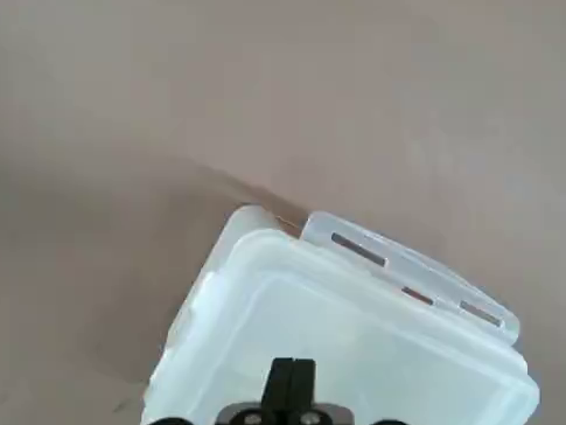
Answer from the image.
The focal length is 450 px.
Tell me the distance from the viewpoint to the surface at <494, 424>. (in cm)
~26.1 cm.
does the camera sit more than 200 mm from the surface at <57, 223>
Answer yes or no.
Yes.
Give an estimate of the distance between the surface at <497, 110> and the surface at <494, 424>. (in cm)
~24.3 cm.
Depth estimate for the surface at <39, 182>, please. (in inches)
~12.8 in.
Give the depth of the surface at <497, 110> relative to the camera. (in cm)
~36.5 cm.
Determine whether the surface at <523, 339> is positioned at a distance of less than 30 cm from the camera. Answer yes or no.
No.
